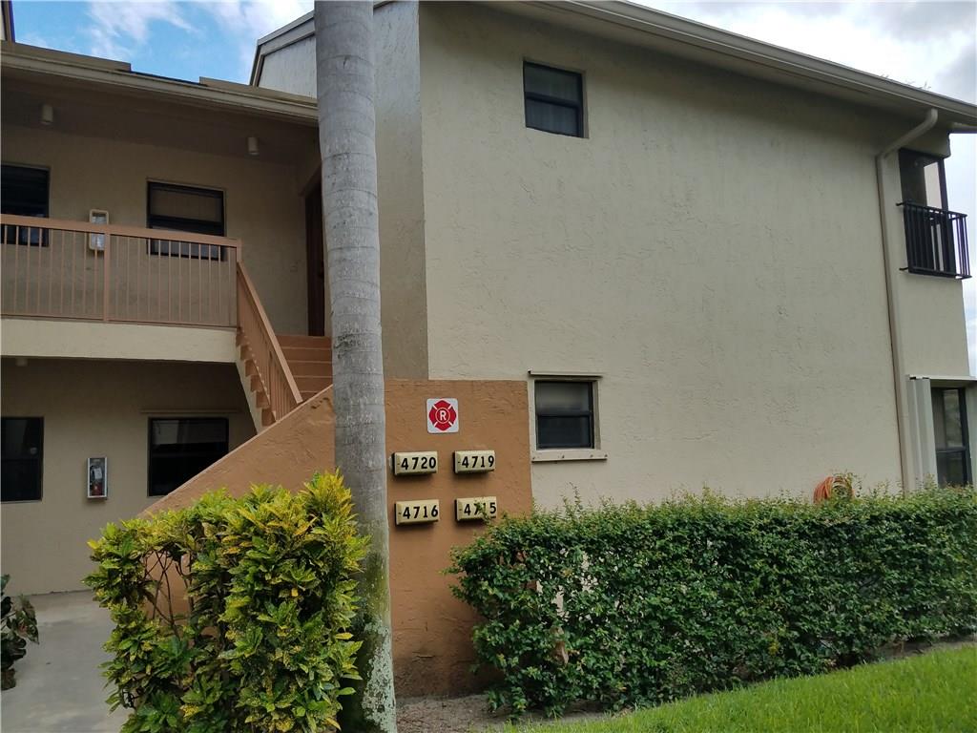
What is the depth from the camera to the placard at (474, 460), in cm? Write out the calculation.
Opposite edges: (453, 462), (495, 461)
Physical size parallel to the image plane: about 28.7 cm
Apparent size = sqrt((495 - 453)^2 + (462 - 461)^2) = 42 px
Focal length: about 730 px
Depth = focal length * physical size / apparent size = 730 * 28.7 / 42 = 498.8 cm
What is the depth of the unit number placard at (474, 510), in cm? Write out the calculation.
Opposite edges: (455, 510), (498, 508)
Physical size parallel to the image plane: about 28.8 cm
Apparent size = sqrt((498 - 455)^2 + (510 - 508)^2) = 43 px
Depth = focal length * physical size / apparent size = 730 * 28.8 / 43 = 488.9 cm
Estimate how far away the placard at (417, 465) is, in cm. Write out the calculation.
Opposite edges: (391, 464), (438, 462)
Physical size parallel to the image plane: about 30.3 cm
Apparent size = sqrt((438 - 391)^2 + (464 - 462)^2) = 47 px
Depth = focal length * physical size / apparent size = 730 * 30.3 / 47 = 470.6 cm
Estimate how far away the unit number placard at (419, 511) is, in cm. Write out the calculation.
Opposite edges: (394, 513), (439, 510)
Physical size parallel to the image plane: about 29.1 cm
Apparent size = sqrt((439 - 394)^2 + (513 - 510)^2) = 45 px
Depth = focal length * physical size / apparent size = 730 * 29.1 / 45 = 472.1 cm
